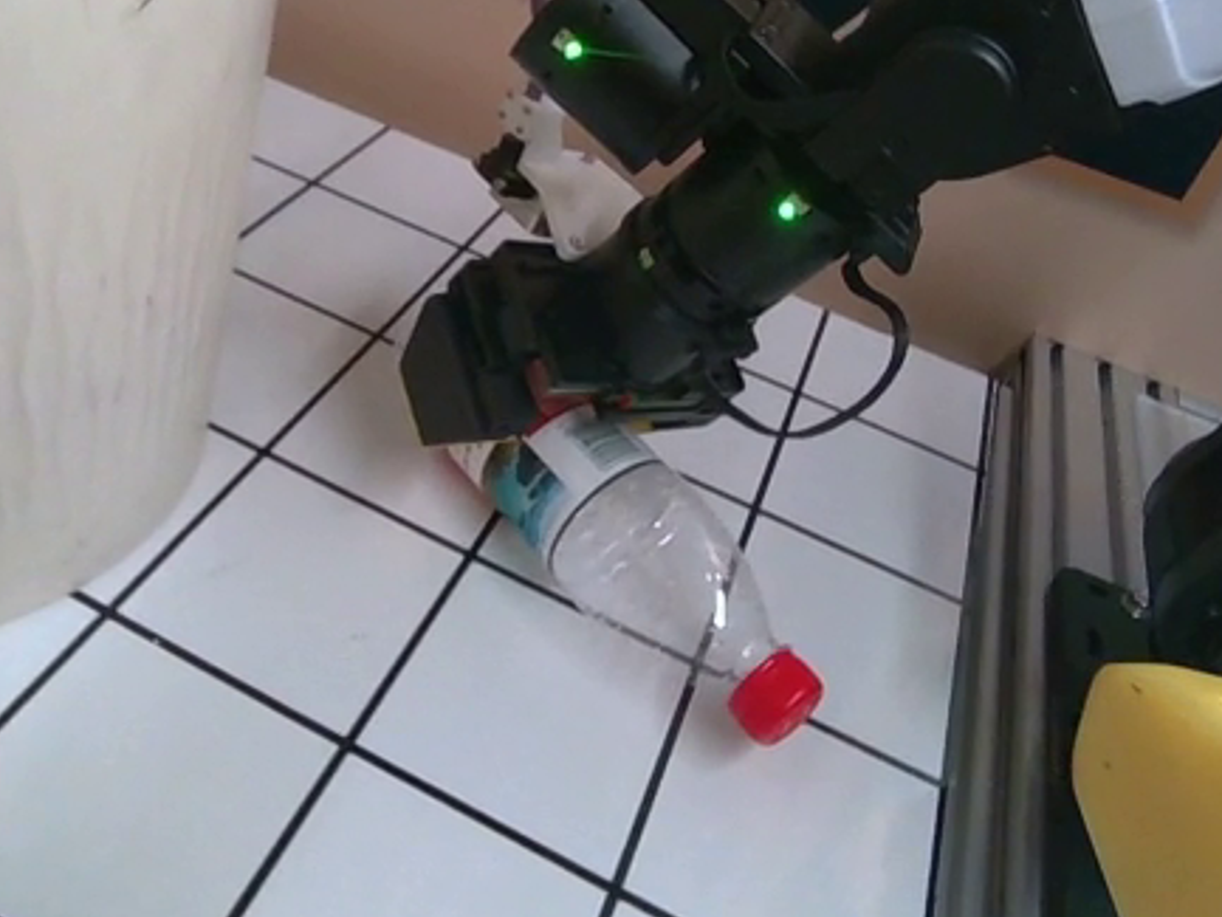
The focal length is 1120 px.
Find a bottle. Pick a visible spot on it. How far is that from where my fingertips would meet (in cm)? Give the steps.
Where the fingertips would meet: pixel (530, 717), depth ≈ 9.4 cm
Bottle: pixel (622, 531), depth ≈ 42.4 cm
Ahead = object depth − fingertip depth = 42.4 − 9.4 = 33.0 cm
Right of the fingertips ≈ 4.0 cm
Down from the fingertips ≈ 5.0 cm
Total distance = √(ahead² + right² + down²) = √(33.0² + 4.0² + 5.0²) = 33.6 cm
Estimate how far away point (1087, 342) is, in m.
0.685
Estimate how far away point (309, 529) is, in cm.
45.1
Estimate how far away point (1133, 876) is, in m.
0.087
